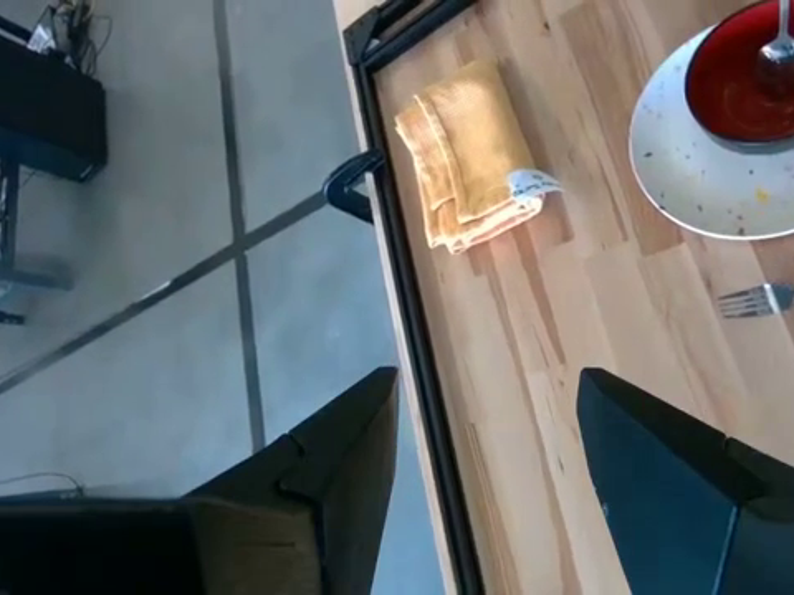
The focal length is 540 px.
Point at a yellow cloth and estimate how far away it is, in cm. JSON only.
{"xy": [455, 124], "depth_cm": 58.4}
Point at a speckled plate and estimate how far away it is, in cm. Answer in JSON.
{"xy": [735, 195], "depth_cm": 45.0}
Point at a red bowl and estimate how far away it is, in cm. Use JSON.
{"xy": [746, 116], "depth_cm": 41.6}
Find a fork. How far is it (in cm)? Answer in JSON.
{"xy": [765, 299], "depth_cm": 42.5}
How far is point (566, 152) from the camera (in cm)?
54.1
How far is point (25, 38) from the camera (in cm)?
349.0
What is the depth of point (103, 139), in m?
3.098
